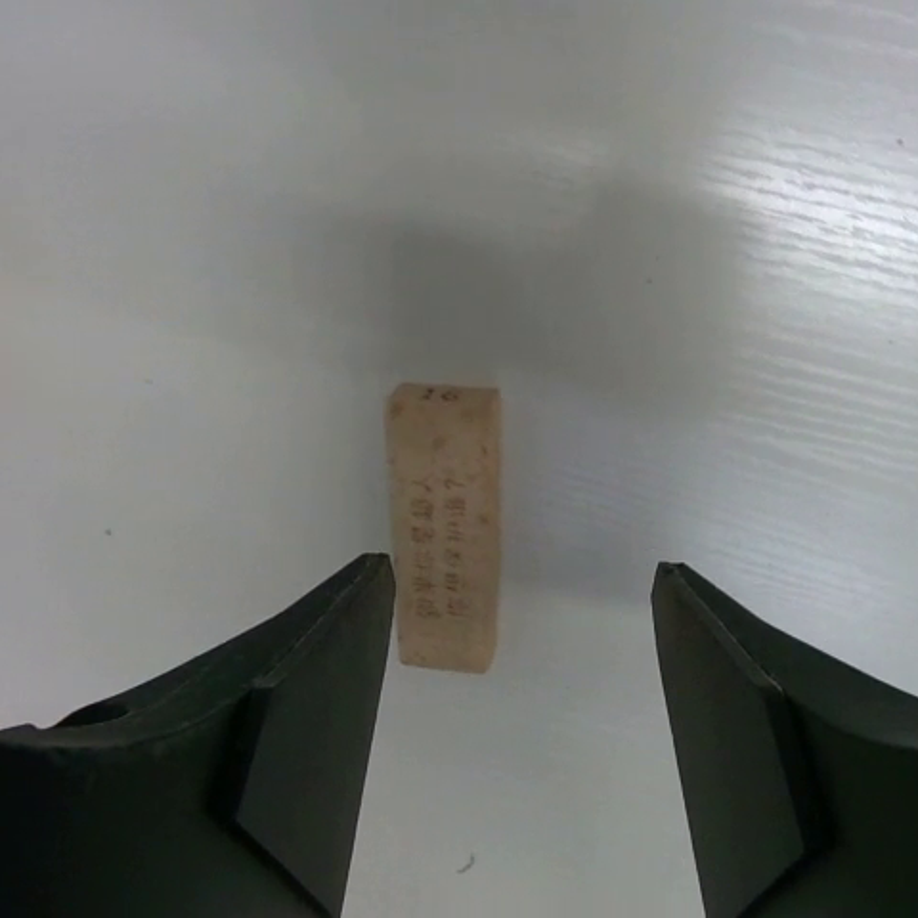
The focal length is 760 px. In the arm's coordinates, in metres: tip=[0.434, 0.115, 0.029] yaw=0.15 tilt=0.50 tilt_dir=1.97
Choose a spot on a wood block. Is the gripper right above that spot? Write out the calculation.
Wood block: pixel (442, 429)
Where the gripper would land: (541, 492)
Gap right in the picture ≈ -0.021 m
Gap up in the picture ≈ 0.019 m
Picture right, in the arm's axes = (cos(yaw), sin(yaw)) = (cos(0.15), sin(0.15)) = (0.989, 0.149)
Picture up, in the arm's axes = (-sin(yaw), cos(yaw)) = (-0.149, 0.989)
Move = gap right · picture right + gap up · picture up = -0.021 · (0.989, 0.149) + 0.019 · (-0.149, 0.989) = (-0.024, 0.016) m
New position = tip + move = (0.434, 0.115) + (-0.024, 0.016) = (0.410, 0.131) m
Length of the move = √((-0.024)² + 0.016²) = 0.029 m
Lined up (within 0.02 m)? 0.029 ≥ 0.02, so no
